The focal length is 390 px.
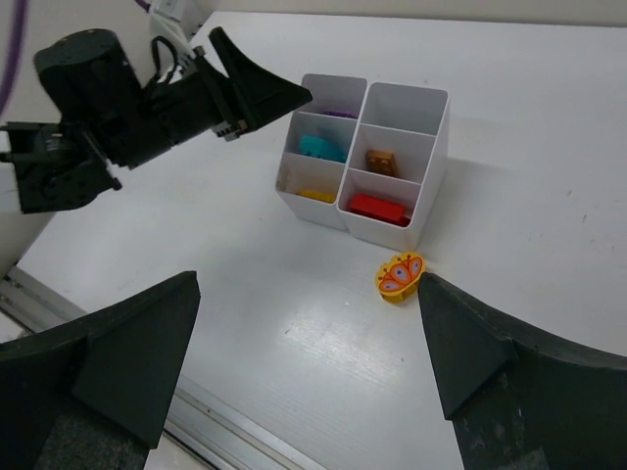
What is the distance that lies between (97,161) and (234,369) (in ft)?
0.96

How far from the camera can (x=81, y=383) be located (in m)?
0.08

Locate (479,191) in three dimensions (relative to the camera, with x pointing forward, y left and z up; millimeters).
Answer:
(496, -204, 53)

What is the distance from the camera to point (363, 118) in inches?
18.11

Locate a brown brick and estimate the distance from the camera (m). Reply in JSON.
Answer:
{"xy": [382, 160], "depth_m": 0.482}

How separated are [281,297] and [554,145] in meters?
0.41

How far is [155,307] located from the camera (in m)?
0.11

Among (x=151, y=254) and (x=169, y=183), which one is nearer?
(x=151, y=254)

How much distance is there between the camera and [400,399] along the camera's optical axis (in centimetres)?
41.3

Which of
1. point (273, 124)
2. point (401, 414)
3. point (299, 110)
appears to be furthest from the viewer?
point (273, 124)

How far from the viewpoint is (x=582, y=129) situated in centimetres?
49.2

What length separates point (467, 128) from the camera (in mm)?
544

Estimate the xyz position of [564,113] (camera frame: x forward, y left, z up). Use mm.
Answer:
(510, -325, 160)

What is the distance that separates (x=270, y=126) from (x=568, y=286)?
49.8 cm

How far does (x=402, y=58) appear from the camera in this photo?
0.65 metres

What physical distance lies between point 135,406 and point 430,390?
0.37m

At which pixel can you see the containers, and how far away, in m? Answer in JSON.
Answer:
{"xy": [392, 235], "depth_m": 0.454}

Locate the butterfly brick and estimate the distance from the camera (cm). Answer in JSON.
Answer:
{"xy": [400, 276], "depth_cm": 44.2}

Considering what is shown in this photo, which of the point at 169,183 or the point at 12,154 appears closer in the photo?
the point at 12,154

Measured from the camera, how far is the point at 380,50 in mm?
670
